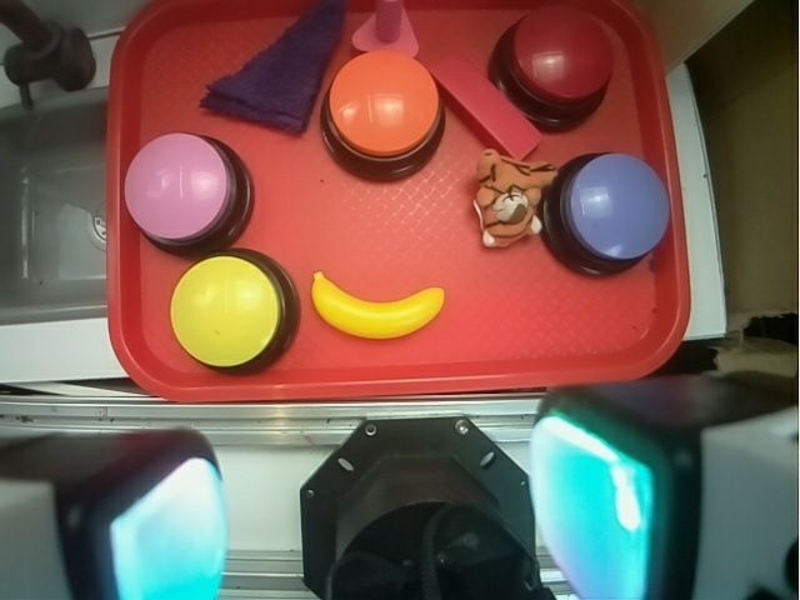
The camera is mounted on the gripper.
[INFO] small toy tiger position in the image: (508, 198)
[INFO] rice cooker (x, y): not in frame
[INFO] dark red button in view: yes
